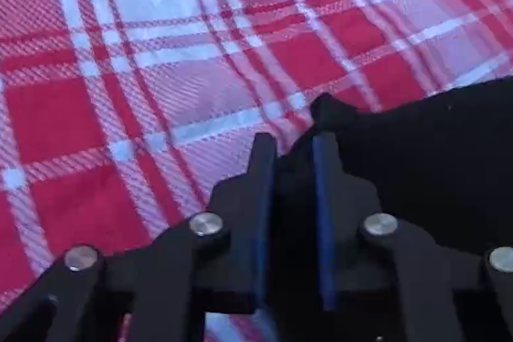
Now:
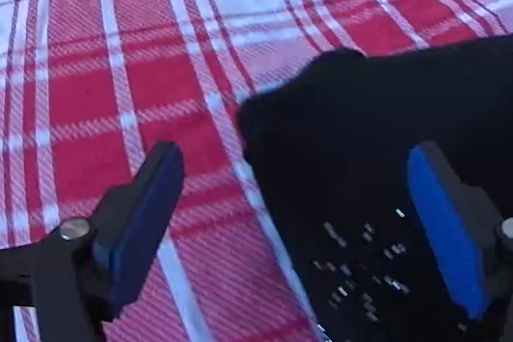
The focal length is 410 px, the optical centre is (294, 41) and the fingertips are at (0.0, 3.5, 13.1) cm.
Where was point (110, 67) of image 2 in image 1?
out of view
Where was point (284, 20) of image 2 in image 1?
[199, 33]
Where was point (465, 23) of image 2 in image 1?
[398, 51]
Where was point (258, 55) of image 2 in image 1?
[172, 83]
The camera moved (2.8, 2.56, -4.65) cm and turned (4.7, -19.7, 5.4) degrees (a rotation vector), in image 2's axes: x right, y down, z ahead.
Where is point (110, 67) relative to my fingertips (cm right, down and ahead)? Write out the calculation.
Match in image 1: out of view, so can't triangulate
Depth ~ 19.2 cm
Right of the camera ~ -9.3 cm
Down from the camera ~ 1.3 cm
Offset = (right, down, depth) - fingertips = (-9.3, 1.3, 19.2) - (0.0, 3.5, 13.1) = (-9.3, -2.2, 6.1) cm
Between the fingers? no
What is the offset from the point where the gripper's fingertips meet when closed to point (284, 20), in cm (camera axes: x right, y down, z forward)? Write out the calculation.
Match in image 1: (199, 33)
Lens distortion: small
With the camera's turn undone = (199, 33) rotated by (-4.7, 19.7, -5.4) degrees = (343, 69)
Shift in x = 343 - 284 = 59 px
Pixels from centre = 343 - 294 = 49 px
Depth = (focal length * move right - pixels from centre * move ahead) / shift = (410 * 2.8 - 49 * (-4.65)) / 59 = (1148 - (-227.85)) / 59 = 1375.85 / 59 = 23.3 cm
Right of the camera = (x - centre x) * depth / focal length = (284 - 294) * 23.3 / 410 = -0.6 cm
Down from the camera = (y - centre y) * depth / focal length = (20 - 41) * 23.3 / 410 = -1.2 cm
Offset = (right, down, depth) - fingertips = (-0.6, -1.2, 23.3) - (0.0, 3.5, 13.1) = (-0.6, -4.7, 10.2) cm
Between the fingers? no
